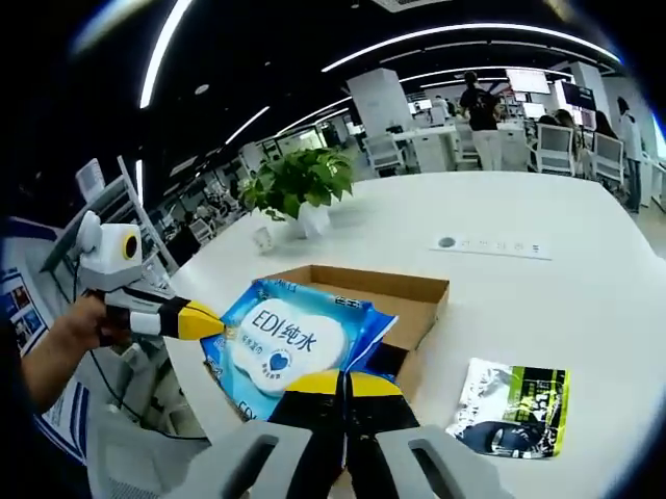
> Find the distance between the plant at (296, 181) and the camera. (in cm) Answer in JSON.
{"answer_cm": 60.3}
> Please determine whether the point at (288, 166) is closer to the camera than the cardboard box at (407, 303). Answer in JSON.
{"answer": false}
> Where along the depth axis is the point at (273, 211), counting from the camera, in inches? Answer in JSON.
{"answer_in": 28.8}
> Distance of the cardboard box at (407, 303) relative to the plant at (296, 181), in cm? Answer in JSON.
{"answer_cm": 47.0}
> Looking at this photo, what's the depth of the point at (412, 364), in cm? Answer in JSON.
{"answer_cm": 20.1}
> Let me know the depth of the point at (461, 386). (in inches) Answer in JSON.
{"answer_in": 8.6}
